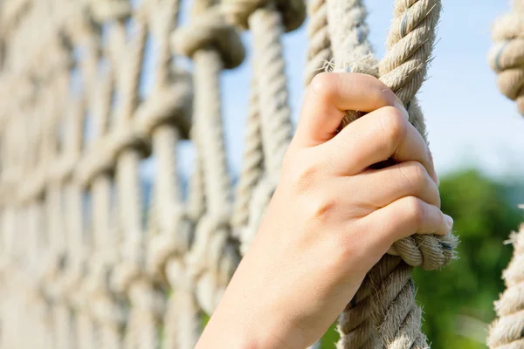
What's the camera's distance to the vertical rope @ (272, 87)? ~614 millimeters
Depth estimate for the surface at (185, 124), please. ~812 millimeters
distance camera the rope knot @ (210, 37) ~725 millimeters
What distance separates the surface at (184, 298) from the camera? ~717 millimeters
What distance is the surface at (111, 154) from the camera at? ~890 millimeters
